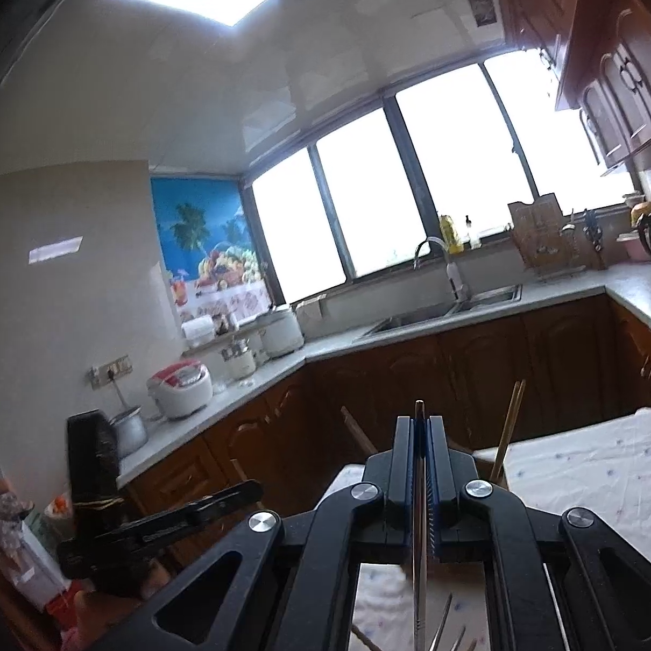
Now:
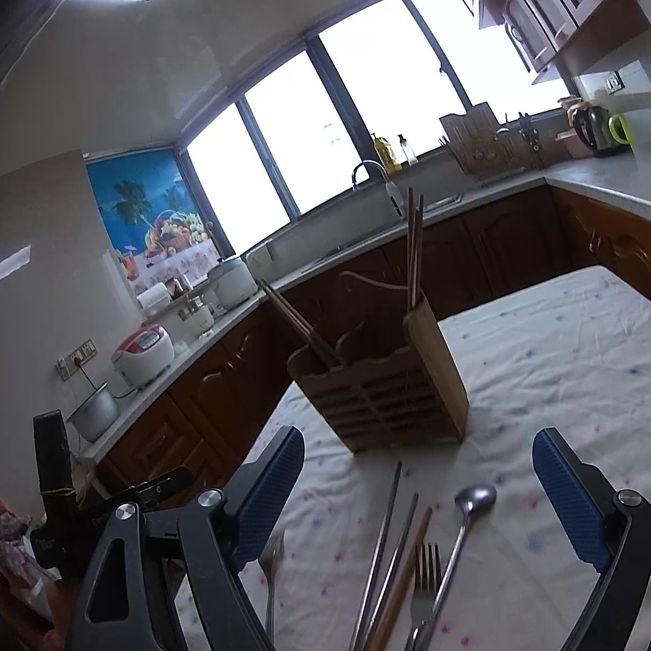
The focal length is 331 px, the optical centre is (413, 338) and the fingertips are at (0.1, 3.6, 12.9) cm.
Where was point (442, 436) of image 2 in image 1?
[494, 579]
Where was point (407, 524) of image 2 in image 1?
[454, 650]
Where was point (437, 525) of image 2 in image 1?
out of view
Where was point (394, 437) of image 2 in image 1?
[449, 573]
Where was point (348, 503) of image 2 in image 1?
[399, 622]
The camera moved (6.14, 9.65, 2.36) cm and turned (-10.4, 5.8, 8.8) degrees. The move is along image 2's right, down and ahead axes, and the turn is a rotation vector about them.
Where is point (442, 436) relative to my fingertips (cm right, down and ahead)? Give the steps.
Match in image 1: (494, 579)
Lens distortion: too large to triangulate
Estimated depth: about 30.0 cm
Right of the camera: about 2.7 cm
Down from the camera: about 9.2 cm
From the fingertips = (right, down, depth) - fingertips = (2.7, 9.2, 30.0) - (0.1, 3.6, 12.9) = (2.6, 5.6, 17.1) cm
Is that point where the fingertips would close? no
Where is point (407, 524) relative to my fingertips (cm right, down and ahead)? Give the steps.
Match in image 1: (454, 650)
Lens distortion: too large to triangulate
Estimated depth: about 23.7 cm
Right of the camera: about -0.5 cm
Down from the camera: about 15.0 cm
From the fingertips = (right, down, depth) - fingertips = (-0.5, 15.0, 23.7) - (0.1, 3.6, 12.9) = (-0.6, 11.4, 10.8) cm
Is that point where the fingertips would close? no
